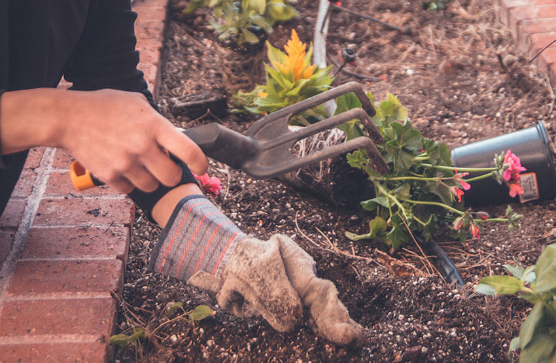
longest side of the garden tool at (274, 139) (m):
0.272
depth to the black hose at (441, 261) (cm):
79.5
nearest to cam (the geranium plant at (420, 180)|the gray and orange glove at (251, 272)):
gray and orange glove
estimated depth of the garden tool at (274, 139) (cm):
66.6
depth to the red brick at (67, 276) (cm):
72.1
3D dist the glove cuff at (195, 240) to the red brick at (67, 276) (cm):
13.9
